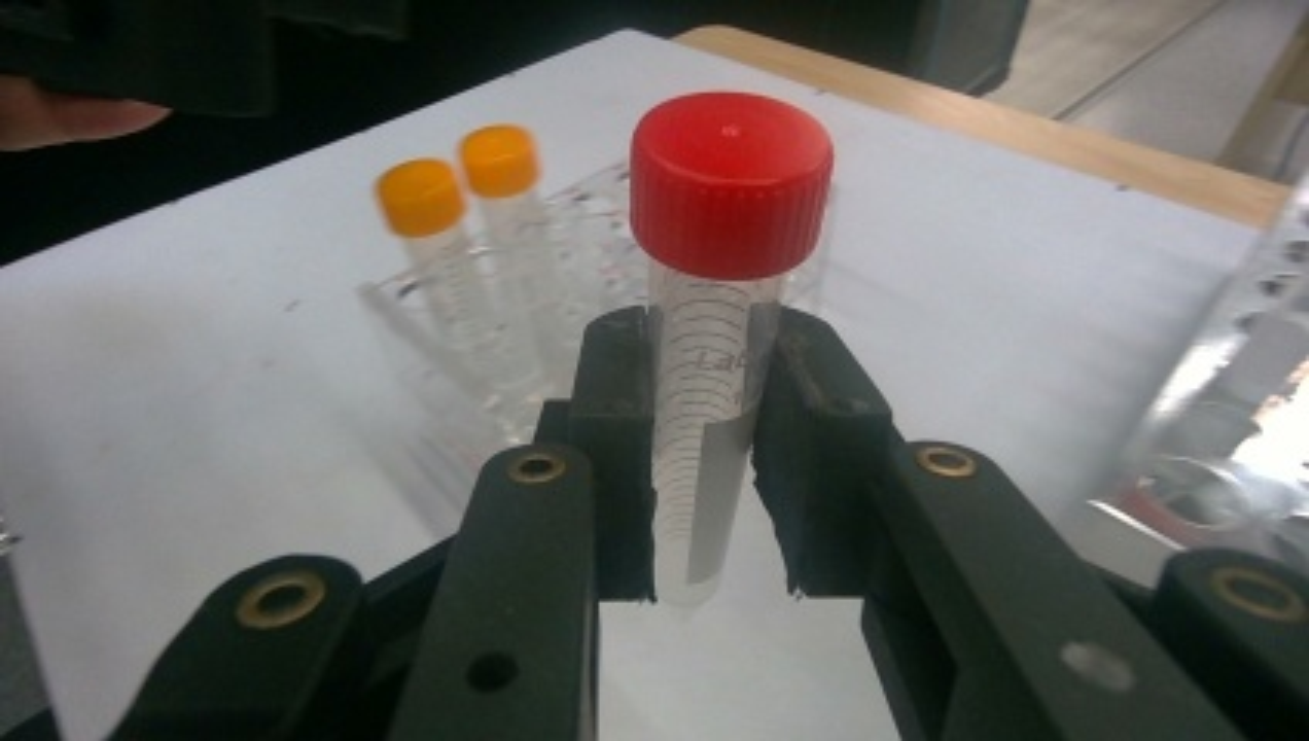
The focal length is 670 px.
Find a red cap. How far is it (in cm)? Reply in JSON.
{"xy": [730, 146], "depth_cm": 6.0}
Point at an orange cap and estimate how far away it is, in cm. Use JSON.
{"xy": [421, 196], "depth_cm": 16.2}
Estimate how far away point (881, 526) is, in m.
0.076
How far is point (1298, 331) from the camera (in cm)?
15.0
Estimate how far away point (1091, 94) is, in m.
1.994
